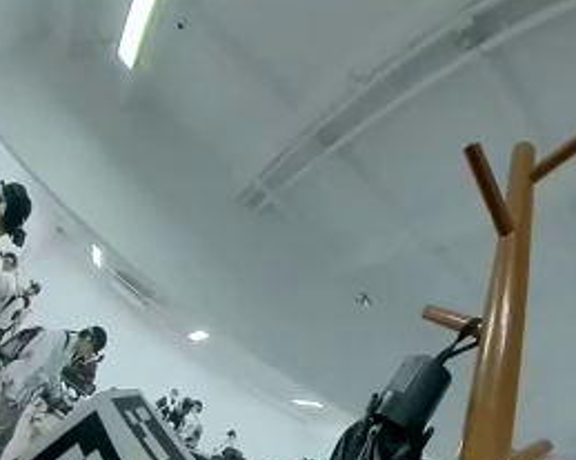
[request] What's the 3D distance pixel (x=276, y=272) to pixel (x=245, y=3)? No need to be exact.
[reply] 280 cm.
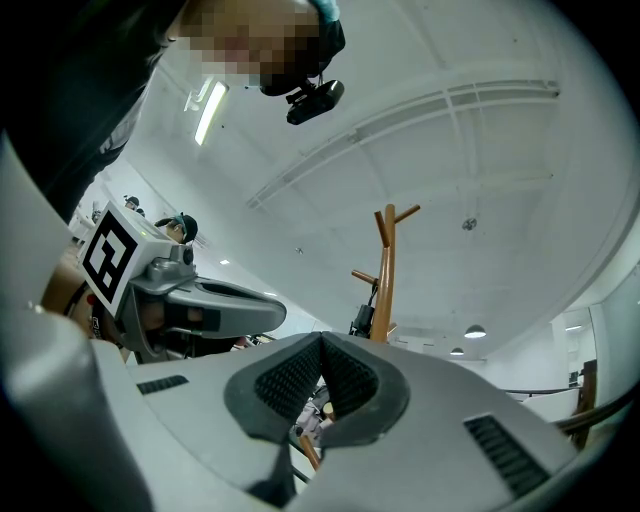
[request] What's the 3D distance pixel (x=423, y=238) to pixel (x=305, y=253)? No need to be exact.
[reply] 310 cm.
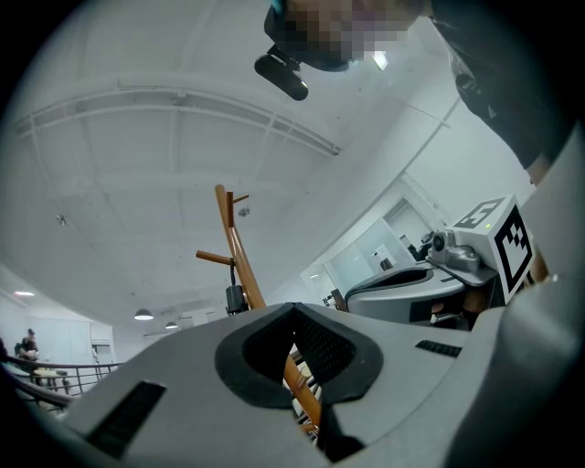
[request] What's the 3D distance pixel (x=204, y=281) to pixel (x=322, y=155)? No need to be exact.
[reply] 533 cm.
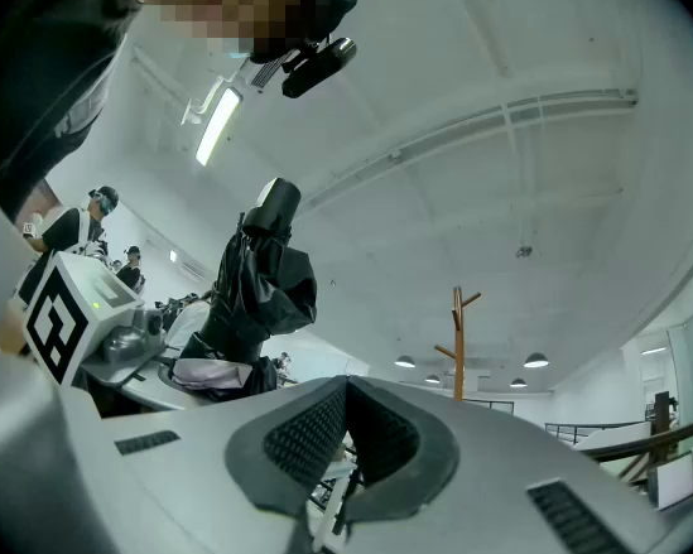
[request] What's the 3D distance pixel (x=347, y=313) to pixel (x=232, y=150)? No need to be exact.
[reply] 447 cm.
